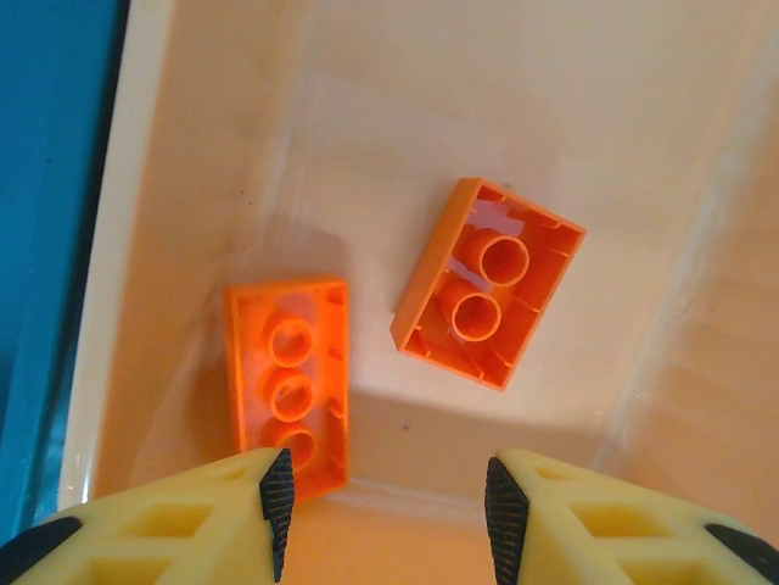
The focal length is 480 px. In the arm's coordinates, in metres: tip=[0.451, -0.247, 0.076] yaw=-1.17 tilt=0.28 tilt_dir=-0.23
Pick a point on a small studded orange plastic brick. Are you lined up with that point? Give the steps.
Small studded orange plastic brick: at (285, 328)
Going straight down, the gripper lands at: (360, 367)
Offset right in the image ≈ -0.021 m
Offset up in the image ≈ 0.019 m
Image right, in the arm's axes = (cos(yaw), sin(yaw)) = (cos(-1.17), sin(-1.17)) = (0.390, -0.921)
Image up, in the arm's axes = (-sin(yaw), cos(yaw)) = (0.921, 0.390)
Move = offset right × image right + offset up × image up = -0.021 × (0.390, -0.921) + 0.019 × (0.921, 0.390) = (0.009, 0.027) m
New position = tip + move = (0.451, -0.247) + (0.009, 0.027) = (0.460, -0.220) m
Length of the move = √(0.009² + 0.027²) = 0.028 m
Lined up (within 0.02 m)? 0.028 ≥ 0.02, so no
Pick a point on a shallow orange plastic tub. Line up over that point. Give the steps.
Shallow orange plastic tub: at (296, 139)
Going straight down, the gripper lands at: (360, 367)
Offset right in the image ≈ -0.015 m
Offset up in the image ≈ 0.066 m
Image right, in the arm's axes = (cos(yaw), sin(yaw)) = (cos(-1.17), sin(-1.17)) = (0.390, -0.921)
Image up, in the arm's axes = (-sin(yaw), cos(yaw)) = (0.921, 0.390)
Move = offset right × image right + offset up × image up = -0.015 × (0.390, -0.921) + 0.066 × (0.921, 0.390) = (0.055, 0.040) m
New position = tip + move = (0.451, -0.247) + (0.055, 0.040) = (0.506, -0.207) m
Length of the move = √(0.055² + 0.040²) = 0.068 m
Lined up before the move (within 0.02 m)? 0.068 ≥ 0.02, so no
